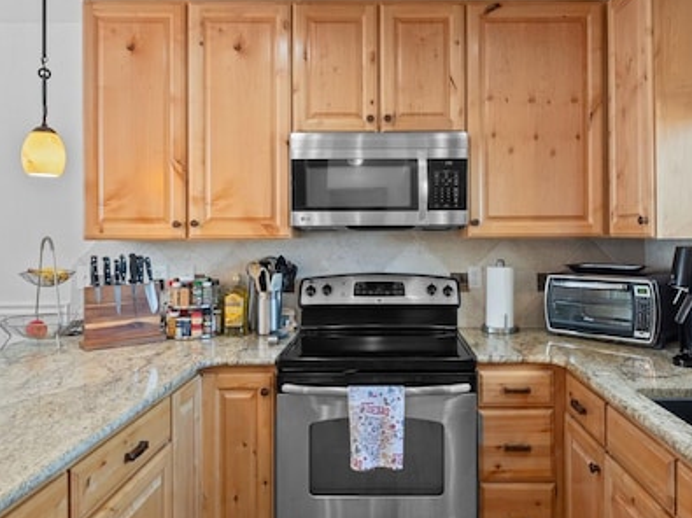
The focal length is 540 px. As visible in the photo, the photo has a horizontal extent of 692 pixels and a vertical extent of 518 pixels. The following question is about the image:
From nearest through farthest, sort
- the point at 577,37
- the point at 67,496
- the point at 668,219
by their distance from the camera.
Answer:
the point at 67,496
the point at 668,219
the point at 577,37

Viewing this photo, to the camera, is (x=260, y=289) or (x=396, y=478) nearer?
(x=396, y=478)

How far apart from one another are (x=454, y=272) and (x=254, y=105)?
1.23 meters

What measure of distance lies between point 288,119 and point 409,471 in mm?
1511

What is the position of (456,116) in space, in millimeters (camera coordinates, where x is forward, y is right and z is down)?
(2304, 489, -628)

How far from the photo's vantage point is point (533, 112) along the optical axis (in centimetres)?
229

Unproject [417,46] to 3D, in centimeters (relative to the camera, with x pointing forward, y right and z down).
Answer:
(230, 32, -94)

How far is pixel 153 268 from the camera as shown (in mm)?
2752

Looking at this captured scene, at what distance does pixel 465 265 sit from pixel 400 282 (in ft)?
1.16

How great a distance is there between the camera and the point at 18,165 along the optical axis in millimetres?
2812

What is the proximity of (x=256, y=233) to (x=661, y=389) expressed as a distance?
165 centimetres

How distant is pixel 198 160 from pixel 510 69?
4.67 feet

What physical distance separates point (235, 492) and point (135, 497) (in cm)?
59

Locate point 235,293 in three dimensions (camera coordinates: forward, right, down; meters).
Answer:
(2.55, -0.50, 0.15)

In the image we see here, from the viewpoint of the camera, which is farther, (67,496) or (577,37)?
(577,37)

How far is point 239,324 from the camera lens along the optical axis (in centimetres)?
253

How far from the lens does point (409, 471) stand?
2.04m

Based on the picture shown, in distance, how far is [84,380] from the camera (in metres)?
1.78

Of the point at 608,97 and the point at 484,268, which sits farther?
the point at 484,268

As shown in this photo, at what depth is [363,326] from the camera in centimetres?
256

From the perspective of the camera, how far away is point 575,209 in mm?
2306

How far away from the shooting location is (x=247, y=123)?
7.78 ft

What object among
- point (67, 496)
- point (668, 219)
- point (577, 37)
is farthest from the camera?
point (577, 37)
